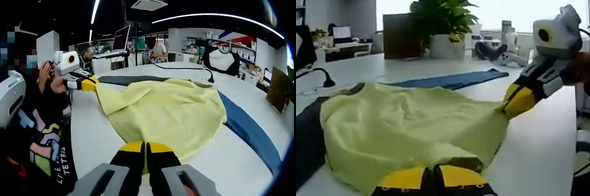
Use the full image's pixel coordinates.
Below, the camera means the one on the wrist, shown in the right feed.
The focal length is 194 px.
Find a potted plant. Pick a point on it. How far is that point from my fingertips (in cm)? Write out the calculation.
Where the fingertips would meet: pixel (430, 154), depth: about 12.4 cm
Potted plant: pixel (444, 19), depth: about 94.9 cm
Ahead = object depth - fingertip depth = 94.9 - 12.4 = 82.5 cm
Right of the fingertips: about 5.5 cm
Down from the fingertips: about -35.4 cm
Distance = sqrt(ahead^2 + right^2 + down^2) = sqrt(82.5^2 + 5.5^2 + (-35.4)^2) = 89.9 cm
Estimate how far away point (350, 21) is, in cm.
513.4
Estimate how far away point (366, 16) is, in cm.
453.9
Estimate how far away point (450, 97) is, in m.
0.379
